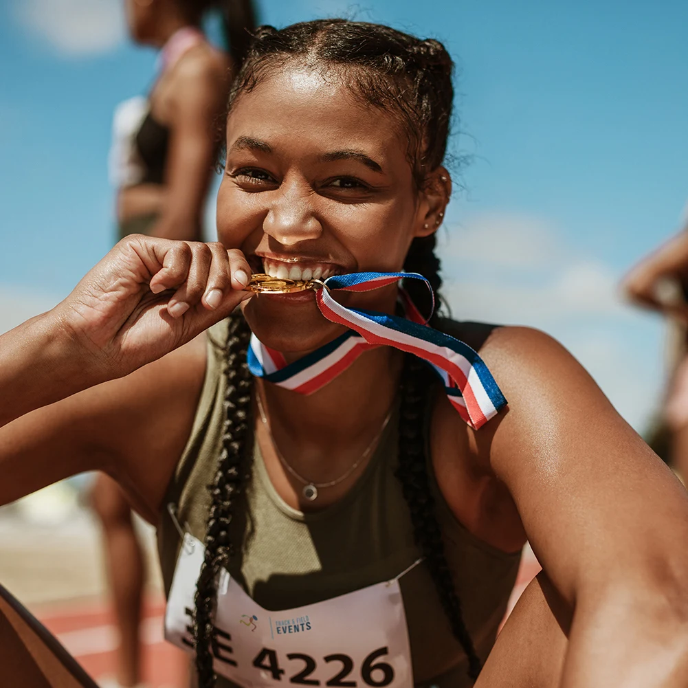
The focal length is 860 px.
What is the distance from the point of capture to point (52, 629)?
5020 mm

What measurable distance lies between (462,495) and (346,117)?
0.86 metres

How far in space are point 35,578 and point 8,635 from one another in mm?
4798

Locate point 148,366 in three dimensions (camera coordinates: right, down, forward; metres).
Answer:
(-0.46, 0.05, 2.05)

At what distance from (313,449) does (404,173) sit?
702mm

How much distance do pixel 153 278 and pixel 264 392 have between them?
57cm

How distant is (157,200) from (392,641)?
228 cm

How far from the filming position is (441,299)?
2195mm

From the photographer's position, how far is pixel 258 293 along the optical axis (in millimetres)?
1815

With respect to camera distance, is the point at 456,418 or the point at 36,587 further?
the point at 36,587

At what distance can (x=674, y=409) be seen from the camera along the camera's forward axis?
326cm

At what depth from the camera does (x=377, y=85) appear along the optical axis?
1820mm

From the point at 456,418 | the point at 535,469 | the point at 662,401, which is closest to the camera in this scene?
the point at 535,469

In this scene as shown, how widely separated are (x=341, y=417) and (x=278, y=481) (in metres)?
0.22

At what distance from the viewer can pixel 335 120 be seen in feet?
5.75

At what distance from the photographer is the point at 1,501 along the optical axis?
77.6 inches

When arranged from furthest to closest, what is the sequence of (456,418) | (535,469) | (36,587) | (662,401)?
1. (36,587)
2. (662,401)
3. (456,418)
4. (535,469)

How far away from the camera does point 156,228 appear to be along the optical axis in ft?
11.4

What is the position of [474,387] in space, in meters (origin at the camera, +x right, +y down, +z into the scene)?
(0.27, 0.09, 1.76)

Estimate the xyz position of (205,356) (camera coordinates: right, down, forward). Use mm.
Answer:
(-345, 31, 2150)

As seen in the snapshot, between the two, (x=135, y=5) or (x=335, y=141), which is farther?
(x=135, y=5)

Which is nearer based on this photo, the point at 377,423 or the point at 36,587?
the point at 377,423

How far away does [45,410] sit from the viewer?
1.96m
